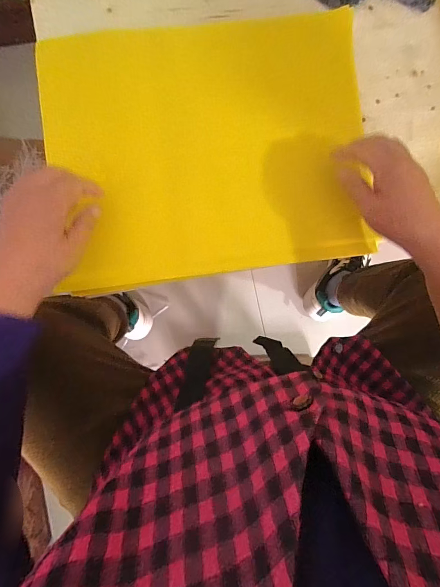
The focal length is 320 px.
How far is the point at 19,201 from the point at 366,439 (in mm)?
327

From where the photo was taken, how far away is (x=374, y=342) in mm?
452

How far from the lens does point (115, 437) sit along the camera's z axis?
372 mm

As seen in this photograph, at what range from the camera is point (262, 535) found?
157 millimetres

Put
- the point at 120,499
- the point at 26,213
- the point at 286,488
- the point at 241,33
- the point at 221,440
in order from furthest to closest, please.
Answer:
the point at 241,33 > the point at 26,213 > the point at 221,440 > the point at 120,499 > the point at 286,488

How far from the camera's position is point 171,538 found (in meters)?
0.172

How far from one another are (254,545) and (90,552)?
0.261ft

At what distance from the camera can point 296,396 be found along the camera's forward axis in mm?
220

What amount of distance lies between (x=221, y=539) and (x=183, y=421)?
0.285 ft

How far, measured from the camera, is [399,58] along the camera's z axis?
0.389 meters

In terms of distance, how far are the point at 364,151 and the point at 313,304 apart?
53.7 centimetres

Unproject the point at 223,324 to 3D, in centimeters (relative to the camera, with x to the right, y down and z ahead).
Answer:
(1.2, 7.3, 81.5)

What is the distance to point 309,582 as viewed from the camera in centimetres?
15.1

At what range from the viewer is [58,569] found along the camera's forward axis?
160 mm

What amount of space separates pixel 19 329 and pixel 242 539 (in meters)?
0.278

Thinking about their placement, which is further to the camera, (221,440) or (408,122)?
(408,122)

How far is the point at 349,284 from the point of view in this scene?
0.617m

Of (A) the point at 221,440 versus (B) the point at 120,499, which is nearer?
(B) the point at 120,499

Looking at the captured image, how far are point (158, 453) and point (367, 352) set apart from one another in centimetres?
28.3

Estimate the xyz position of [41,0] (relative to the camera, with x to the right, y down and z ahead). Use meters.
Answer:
(-0.225, -0.371, 0.379)

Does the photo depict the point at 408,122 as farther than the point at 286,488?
Yes

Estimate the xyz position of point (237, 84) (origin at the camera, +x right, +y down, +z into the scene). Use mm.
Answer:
(21, -244, 345)

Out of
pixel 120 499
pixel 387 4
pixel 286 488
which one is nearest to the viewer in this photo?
pixel 286 488
